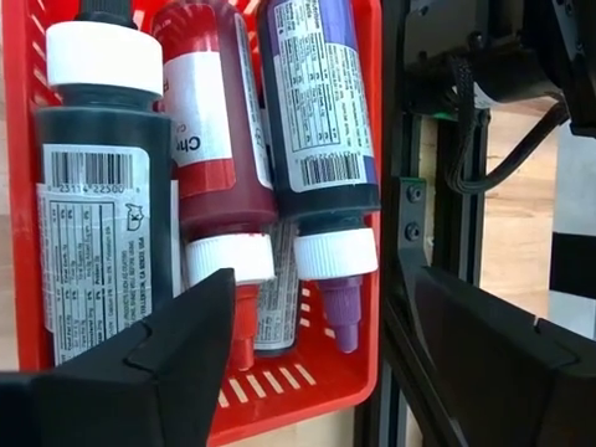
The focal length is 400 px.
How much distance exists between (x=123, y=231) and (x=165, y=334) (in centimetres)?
4.0

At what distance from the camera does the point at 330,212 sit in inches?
4.96

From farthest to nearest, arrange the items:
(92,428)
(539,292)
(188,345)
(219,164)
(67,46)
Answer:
1. (539,292)
2. (219,164)
3. (67,46)
4. (188,345)
5. (92,428)

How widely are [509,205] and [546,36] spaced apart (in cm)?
15.9

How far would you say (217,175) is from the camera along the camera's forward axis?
0.377 feet

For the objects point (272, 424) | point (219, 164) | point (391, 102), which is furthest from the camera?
point (391, 102)

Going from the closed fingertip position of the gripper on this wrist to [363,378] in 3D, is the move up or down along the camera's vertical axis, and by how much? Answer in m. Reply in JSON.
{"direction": "down", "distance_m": 0.042}

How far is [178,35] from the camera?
118 millimetres

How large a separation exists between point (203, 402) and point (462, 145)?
0.191 m

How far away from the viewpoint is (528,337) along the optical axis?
6.7cm

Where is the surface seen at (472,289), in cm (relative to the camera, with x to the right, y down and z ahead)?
(3.8, 1.5, 8.9)

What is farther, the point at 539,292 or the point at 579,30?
the point at 539,292

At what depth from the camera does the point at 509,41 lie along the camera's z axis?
0.490 feet

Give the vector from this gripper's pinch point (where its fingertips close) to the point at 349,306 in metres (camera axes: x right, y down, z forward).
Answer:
(0.006, 0.009, 0.024)

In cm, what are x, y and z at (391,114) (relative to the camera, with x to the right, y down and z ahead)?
(4.7, -5.4, 20.1)

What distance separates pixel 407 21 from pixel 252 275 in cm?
13.4

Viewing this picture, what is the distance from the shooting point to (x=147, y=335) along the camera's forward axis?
2.69 inches

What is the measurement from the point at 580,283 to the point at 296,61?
20.43 inches

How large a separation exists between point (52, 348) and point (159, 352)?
5.6cm

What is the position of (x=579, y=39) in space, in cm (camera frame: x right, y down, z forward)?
(8.8, -5.8, 12.4)

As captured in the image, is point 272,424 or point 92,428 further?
point 272,424

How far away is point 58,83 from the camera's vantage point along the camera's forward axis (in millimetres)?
95

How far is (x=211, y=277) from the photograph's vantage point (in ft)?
0.320

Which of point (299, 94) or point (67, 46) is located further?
point (299, 94)

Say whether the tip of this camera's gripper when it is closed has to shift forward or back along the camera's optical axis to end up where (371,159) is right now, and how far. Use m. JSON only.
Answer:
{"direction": "forward", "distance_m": 0.023}

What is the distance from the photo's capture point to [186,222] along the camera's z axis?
11.3cm

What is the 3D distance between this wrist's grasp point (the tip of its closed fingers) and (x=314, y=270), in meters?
0.022
